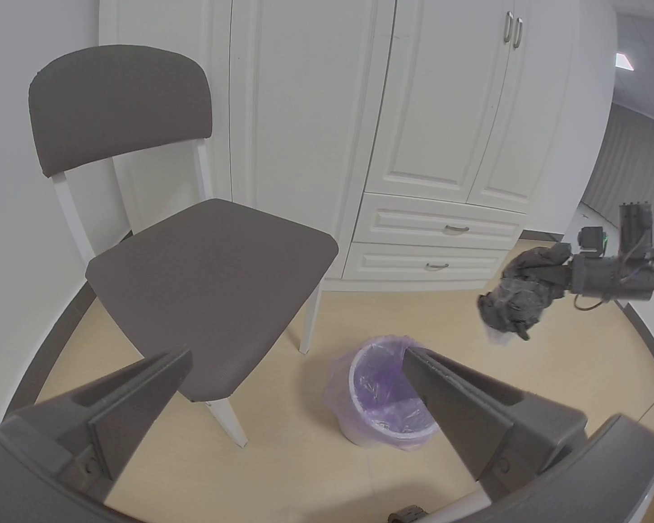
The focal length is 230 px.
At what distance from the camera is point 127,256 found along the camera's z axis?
0.331 metres

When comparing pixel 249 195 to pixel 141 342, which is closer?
pixel 141 342

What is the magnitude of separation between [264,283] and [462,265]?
3.071ft

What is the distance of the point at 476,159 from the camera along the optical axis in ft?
2.212

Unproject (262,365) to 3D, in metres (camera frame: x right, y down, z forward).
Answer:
(-0.191, 0.326, 0.679)

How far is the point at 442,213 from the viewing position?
0.782 meters

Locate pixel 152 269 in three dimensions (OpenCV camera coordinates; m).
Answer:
(-0.286, 0.019, 0.324)

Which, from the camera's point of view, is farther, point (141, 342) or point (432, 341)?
point (432, 341)

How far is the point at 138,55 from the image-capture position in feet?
0.788

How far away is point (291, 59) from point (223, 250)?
48.4cm

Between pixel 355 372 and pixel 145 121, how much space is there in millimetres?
671

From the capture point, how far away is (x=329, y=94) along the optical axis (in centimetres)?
50.7

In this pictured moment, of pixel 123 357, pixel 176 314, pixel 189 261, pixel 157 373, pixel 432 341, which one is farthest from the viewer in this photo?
pixel 432 341

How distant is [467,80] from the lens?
0.506 meters

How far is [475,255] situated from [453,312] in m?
0.262

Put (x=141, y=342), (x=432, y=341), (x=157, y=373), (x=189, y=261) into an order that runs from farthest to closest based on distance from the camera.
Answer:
(x=432, y=341) > (x=189, y=261) > (x=141, y=342) > (x=157, y=373)

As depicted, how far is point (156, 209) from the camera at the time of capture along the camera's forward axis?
2.048 feet

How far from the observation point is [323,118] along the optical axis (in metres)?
0.545

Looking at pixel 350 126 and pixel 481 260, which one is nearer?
pixel 350 126

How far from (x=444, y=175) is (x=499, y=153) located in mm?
236

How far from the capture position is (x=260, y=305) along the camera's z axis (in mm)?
320

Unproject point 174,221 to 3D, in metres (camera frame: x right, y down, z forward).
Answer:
(-0.332, -0.083, 0.441)

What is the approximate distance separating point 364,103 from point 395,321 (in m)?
0.762
